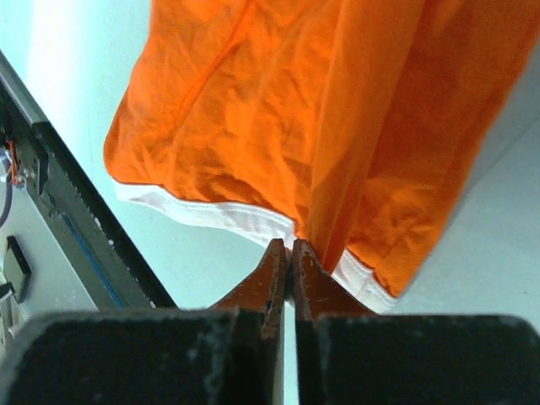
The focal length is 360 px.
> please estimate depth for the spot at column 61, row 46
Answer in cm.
32.3
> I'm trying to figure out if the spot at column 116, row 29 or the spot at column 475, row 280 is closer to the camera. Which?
spot at column 475, row 280
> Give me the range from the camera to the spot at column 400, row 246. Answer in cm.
14.8
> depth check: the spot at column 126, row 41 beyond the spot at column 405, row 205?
yes
